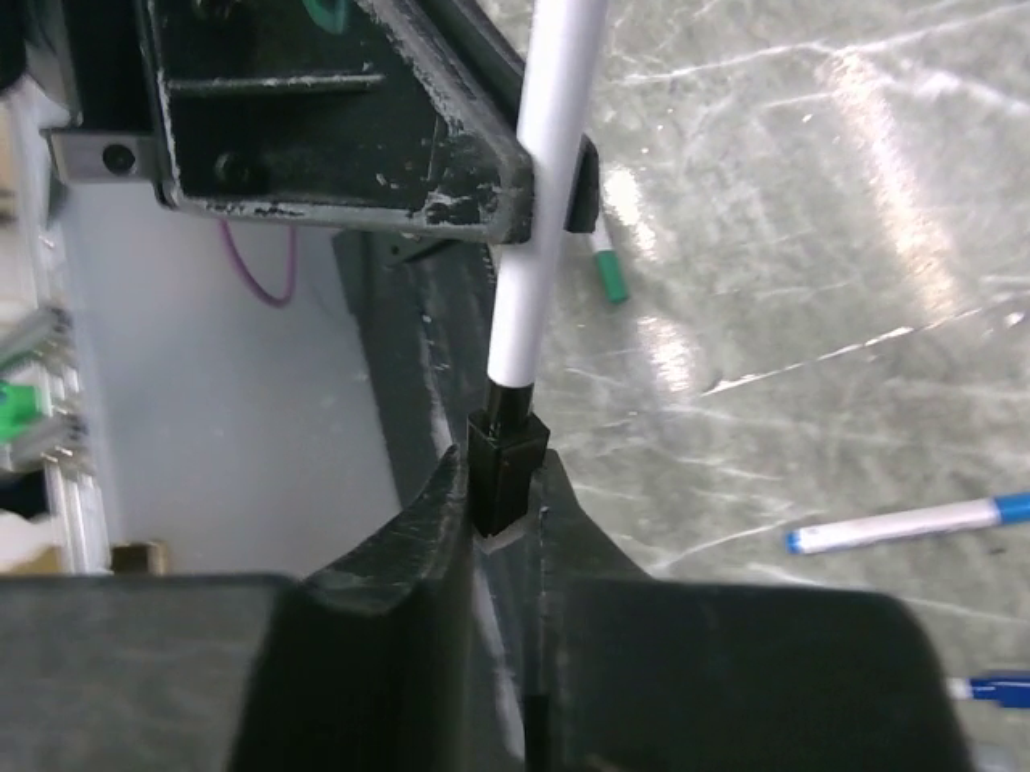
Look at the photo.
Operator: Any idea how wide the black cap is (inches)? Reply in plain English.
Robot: Edge to edge, the black cap spans 0.6 inches.
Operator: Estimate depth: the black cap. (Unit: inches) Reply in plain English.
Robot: In camera coordinates, the black cap has a depth of 4.8 inches.
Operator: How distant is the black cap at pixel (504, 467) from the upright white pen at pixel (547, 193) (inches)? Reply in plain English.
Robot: Between the upright white pen and the black cap, the distance is 2.1 inches.
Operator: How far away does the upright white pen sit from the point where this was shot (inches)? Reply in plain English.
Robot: The upright white pen sits 3.7 inches from the camera.
